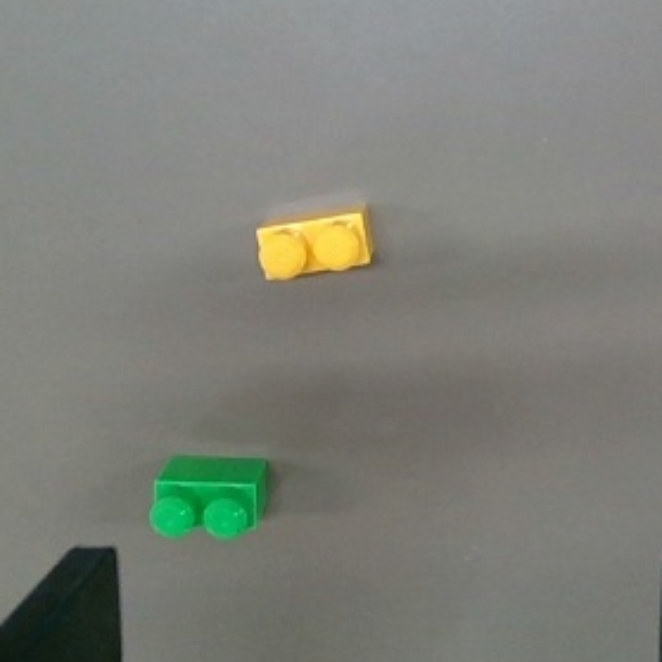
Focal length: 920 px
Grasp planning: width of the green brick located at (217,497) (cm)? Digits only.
6.5
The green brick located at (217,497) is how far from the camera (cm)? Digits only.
56.0
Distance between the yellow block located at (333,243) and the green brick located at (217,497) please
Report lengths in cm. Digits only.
17.5
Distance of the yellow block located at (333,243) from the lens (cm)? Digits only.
53.0
